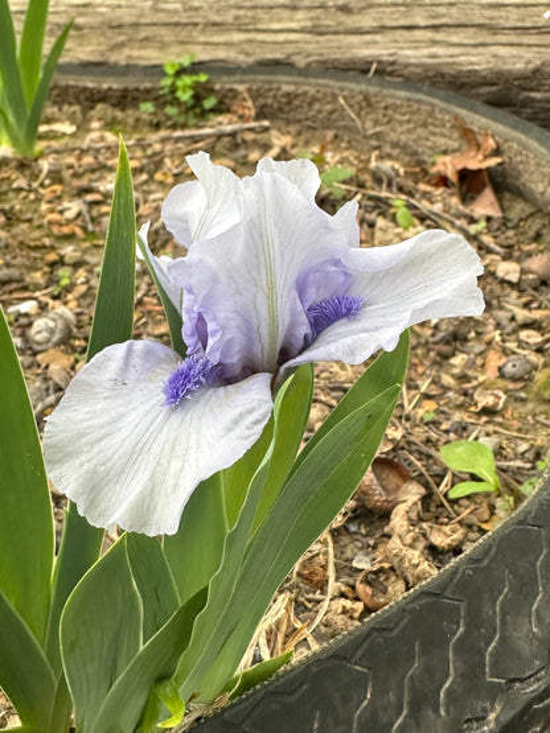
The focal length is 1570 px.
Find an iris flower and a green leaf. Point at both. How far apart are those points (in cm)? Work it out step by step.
Iris flower: at (239, 336), depth ≈ 35.2 cm
Green leaf: at (103, 337), depth ≈ 37.6 cm
Offset in the image plane ≈ 3.3 cm
Depth offset = 37.6 - 35.2 = 2.4 cm
Straight-line distance = √(offset in the image plane² + depth offset²) = √(3.3² + 2.4²) = 4.1 cm
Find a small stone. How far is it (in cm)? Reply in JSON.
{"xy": [50, 330], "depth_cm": 64.2}
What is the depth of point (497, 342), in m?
0.63
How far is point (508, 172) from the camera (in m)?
0.72
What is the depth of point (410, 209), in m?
0.73
